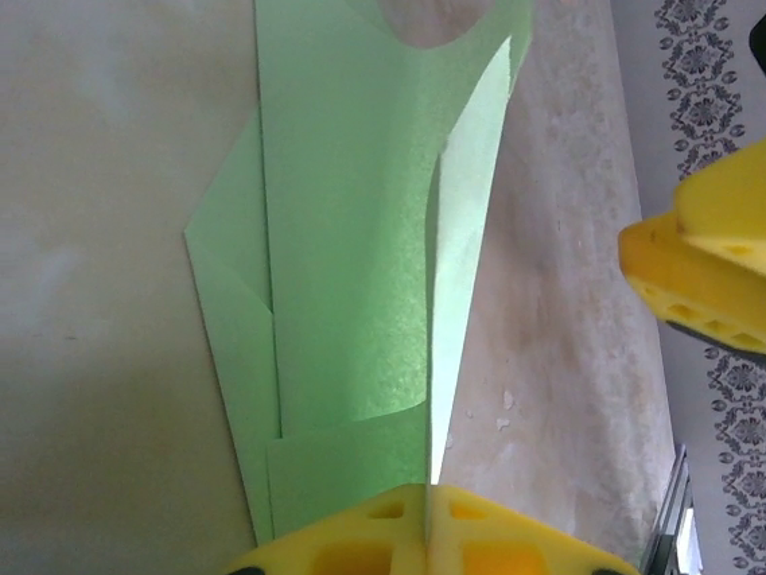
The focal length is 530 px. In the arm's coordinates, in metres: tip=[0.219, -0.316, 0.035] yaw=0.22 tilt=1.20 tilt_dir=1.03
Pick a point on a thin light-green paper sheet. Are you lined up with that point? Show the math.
Thin light-green paper sheet: at (333, 234)
Spot straight below the gripper: (334, 508)
Gap right in the picture ≈ -0.006 m
Gap up in the picture ≈ 0.057 m
Picture right, in the arm's axes = (cos(yaw), sin(yaw)) = (cos(0.22), sin(0.22)) = (0.976, 0.218)
Picture up, in the arm's axes = (-sin(yaw), cos(yaw)) = (-0.218, 0.976)
Move = gap right · picture right + gap up · picture up = -0.006 · (0.976, 0.218) + 0.057 · (-0.218, 0.976) = (-0.018, 0.054) m
New position = tip + move = (0.219, -0.316) + (-0.018, 0.054) = (0.201, -0.262) m
Length of the move = √((-0.018)² + 0.054²) = 0.057 m
Lined up (within 0.02 m)? 0.057 ≥ 0.02, so no
